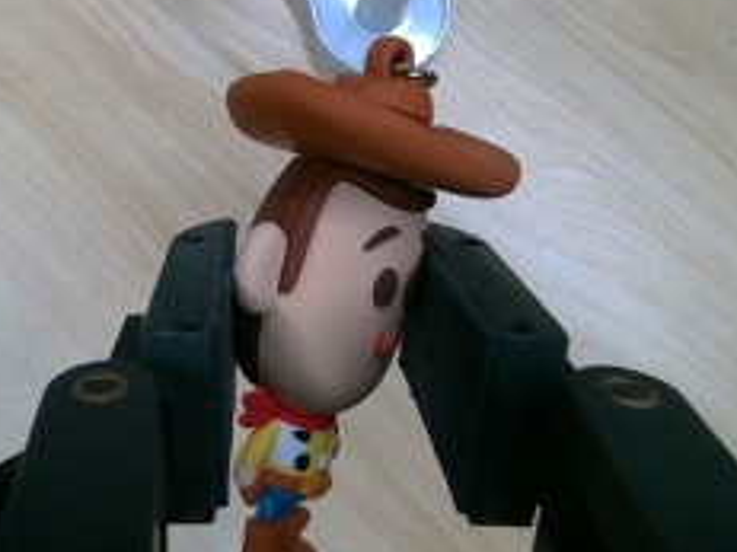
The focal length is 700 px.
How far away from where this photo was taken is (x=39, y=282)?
0.271 metres

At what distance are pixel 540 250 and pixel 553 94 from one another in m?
0.069

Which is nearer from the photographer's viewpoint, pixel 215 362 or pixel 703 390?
pixel 215 362

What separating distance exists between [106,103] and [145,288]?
0.263ft

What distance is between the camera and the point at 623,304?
318 mm

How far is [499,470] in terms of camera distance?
3.27 inches

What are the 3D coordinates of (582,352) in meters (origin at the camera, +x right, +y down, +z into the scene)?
(0.090, 0.032, 0.314)

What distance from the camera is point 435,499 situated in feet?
0.986

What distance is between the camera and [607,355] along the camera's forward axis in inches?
12.45

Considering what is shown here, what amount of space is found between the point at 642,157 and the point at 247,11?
184mm

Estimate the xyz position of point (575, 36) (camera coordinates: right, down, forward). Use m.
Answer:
(0.090, -0.106, 0.319)

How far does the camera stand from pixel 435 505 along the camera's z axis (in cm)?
30.0

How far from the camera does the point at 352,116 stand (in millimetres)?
85

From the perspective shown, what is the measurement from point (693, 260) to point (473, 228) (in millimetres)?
98

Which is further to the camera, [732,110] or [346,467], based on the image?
[732,110]

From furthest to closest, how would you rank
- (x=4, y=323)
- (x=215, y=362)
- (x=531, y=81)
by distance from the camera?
1. (x=531, y=81)
2. (x=4, y=323)
3. (x=215, y=362)

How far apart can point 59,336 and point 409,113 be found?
0.229m

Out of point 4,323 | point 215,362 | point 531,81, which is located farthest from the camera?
point 531,81

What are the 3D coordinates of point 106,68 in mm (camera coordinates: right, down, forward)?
(-111, -88, 279)

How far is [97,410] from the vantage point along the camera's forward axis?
0.213 ft

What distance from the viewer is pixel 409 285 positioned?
9.8cm

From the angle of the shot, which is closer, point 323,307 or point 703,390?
point 323,307

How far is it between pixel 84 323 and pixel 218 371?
8.67 inches
